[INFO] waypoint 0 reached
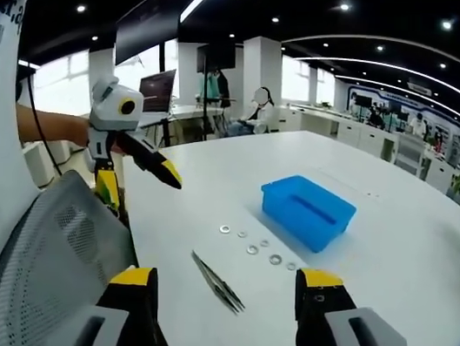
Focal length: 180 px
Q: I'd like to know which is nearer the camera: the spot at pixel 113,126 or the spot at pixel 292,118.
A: The spot at pixel 113,126
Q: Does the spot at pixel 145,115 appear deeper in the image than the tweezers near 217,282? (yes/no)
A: Yes
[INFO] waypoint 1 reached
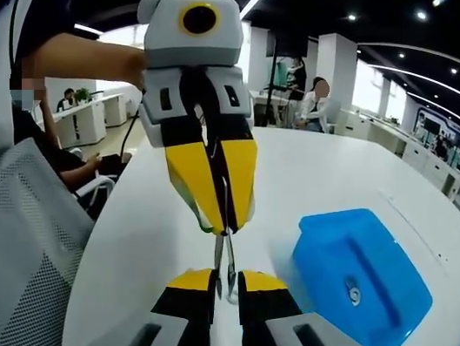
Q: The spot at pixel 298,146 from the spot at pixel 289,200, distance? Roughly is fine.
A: About 30 centimeters
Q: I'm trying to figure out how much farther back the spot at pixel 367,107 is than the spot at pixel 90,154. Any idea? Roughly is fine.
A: About 162 centimeters
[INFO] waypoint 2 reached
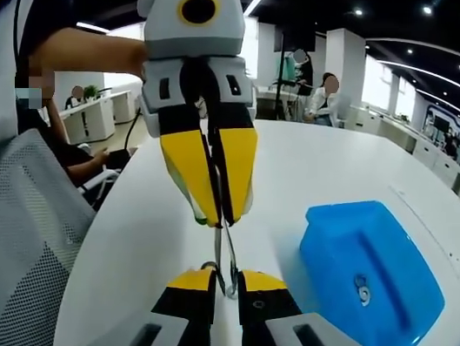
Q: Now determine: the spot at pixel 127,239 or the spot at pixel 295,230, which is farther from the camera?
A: The spot at pixel 295,230
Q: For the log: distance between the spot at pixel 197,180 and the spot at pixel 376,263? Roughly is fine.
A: About 23 centimeters
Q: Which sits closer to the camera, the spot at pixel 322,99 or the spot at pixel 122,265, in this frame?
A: The spot at pixel 122,265
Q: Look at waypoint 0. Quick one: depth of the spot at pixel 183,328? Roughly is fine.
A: About 15 centimeters
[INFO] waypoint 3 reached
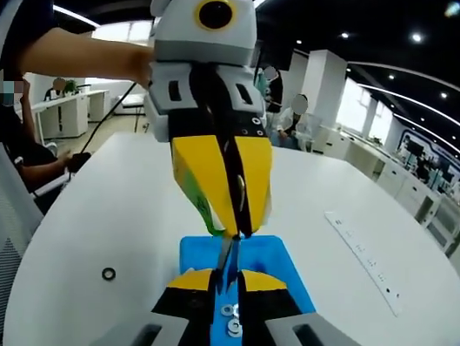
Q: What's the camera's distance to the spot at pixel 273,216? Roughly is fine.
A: About 34 centimeters
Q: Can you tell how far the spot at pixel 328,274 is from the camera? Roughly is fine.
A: About 23 centimeters
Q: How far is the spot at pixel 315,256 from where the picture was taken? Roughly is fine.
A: About 26 centimeters
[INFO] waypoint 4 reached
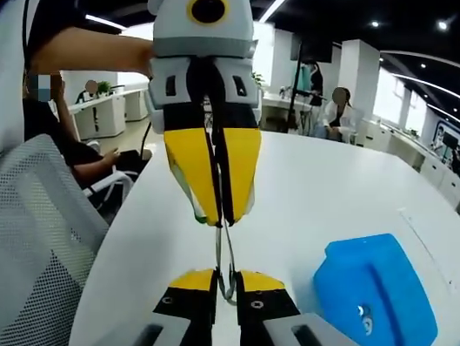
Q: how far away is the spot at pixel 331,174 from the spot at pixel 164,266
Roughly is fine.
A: About 41 centimeters
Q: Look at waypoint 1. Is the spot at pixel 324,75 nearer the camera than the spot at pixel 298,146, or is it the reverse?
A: The spot at pixel 298,146
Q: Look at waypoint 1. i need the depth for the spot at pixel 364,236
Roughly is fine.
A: About 19 centimeters
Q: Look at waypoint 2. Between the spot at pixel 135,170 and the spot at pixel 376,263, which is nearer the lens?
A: The spot at pixel 376,263
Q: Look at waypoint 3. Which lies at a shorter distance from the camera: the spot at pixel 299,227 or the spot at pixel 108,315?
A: The spot at pixel 108,315
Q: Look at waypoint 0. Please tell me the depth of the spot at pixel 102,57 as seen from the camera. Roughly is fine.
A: About 276 centimeters
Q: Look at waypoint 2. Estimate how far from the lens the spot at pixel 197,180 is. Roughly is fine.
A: About 9 centimeters
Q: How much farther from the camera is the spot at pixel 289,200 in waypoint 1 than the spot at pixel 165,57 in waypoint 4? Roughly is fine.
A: 17 centimeters
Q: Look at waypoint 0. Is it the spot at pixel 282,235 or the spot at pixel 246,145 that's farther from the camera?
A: The spot at pixel 246,145
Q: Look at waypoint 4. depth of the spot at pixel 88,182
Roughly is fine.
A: About 54 centimeters
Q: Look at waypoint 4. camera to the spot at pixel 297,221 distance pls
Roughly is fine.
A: About 26 centimeters
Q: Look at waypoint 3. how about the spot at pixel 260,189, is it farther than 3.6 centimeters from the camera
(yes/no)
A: Yes
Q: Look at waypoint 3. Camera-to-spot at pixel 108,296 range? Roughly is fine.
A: About 14 centimeters
